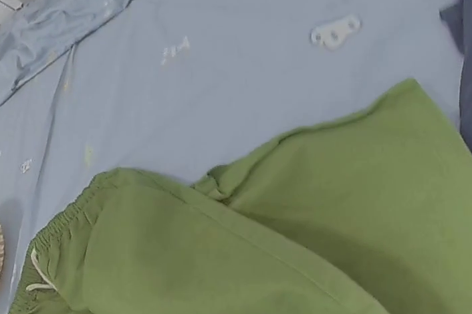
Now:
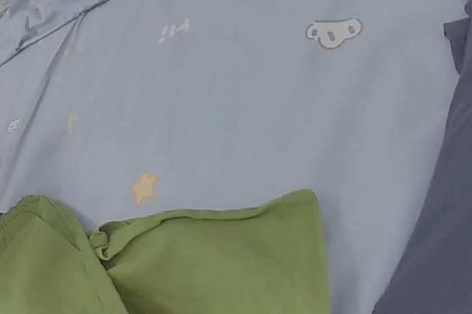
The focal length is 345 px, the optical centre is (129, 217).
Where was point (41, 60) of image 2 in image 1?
[42, 97]
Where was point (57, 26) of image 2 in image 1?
[51, 61]
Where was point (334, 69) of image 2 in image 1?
[343, 69]
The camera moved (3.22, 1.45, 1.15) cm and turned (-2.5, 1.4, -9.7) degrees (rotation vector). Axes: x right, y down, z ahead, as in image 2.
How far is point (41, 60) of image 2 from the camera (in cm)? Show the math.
Same point in image 1: (42, 97)
Lens distortion: too large to triangulate
Depth by eye ≈ 74.2 cm
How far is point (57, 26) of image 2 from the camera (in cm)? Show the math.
Same point in image 1: (51, 61)
Lens distortion: too large to triangulate
Depth by eye ≈ 76.0 cm
